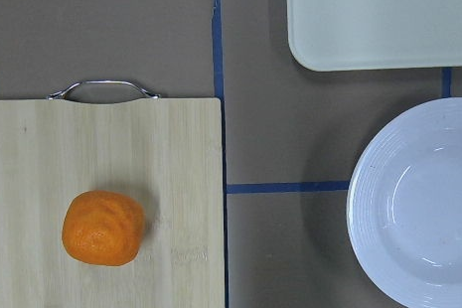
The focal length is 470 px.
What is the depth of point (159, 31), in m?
0.480
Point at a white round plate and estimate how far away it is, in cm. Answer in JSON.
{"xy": [454, 207], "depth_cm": 50.2}
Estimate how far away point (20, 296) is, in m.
0.493
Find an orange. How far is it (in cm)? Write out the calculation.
Location: (103, 227)
Edge pixels: (63, 220), (142, 236)
Span in pixels = sqrt((142 - 63)^2 + (236 - 220)^2) = 81 px
True span ≈ 7.3 cm
Depth = focal length * true span / span in pixels = 470 * 7.3 / 81 = 42.4 cm
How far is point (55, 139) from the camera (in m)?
0.481
